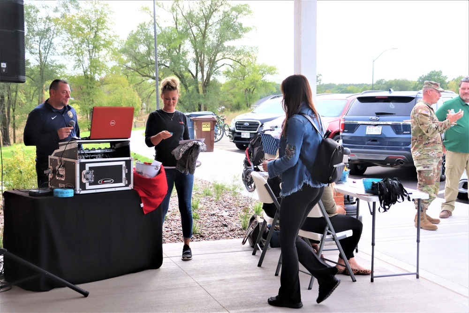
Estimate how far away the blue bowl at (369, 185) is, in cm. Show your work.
Opposite edges: (361, 179), (383, 179)
Physical size: about 15.9 cm
Apparent size = 383 - 361 = 22 px
Focal length: about 410 px
Distance from the camera = focal length * physical size / apparent size = 410 * 15.9 / 22 = 296.3 cm
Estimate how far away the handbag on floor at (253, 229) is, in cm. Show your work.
Opposite edges: (262, 216), (251, 247)
Physical size: about 31.5 cm
Apparent size = sqrt((262 - 251)^2 + (247 - 216)^2) = 33 px
Distance from the camera = focal length * physical size / apparent size = 410 * 31.5 / 33 = 391.4 cm
